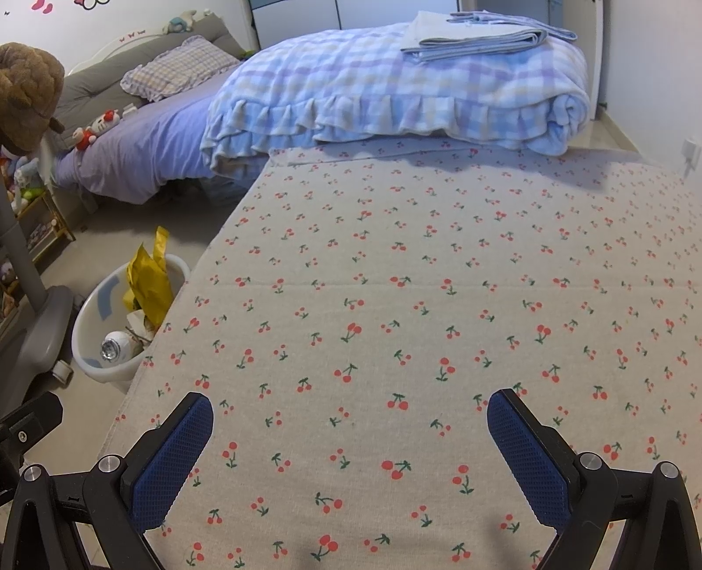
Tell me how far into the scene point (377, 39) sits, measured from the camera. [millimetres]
~369 mm
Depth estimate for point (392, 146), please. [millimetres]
~417 mm
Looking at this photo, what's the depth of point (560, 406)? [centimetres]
~16.5 cm
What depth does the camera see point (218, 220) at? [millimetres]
~1056 mm
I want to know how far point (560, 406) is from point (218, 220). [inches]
~45.5 in
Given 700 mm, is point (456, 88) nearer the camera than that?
yes
